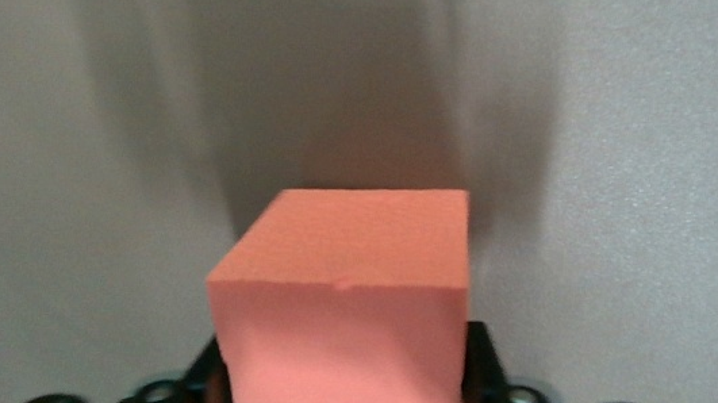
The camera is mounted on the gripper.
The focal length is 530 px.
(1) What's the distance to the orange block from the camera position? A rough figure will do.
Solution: 11 centimeters
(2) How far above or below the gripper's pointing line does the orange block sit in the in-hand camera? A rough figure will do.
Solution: up by 4 centimeters
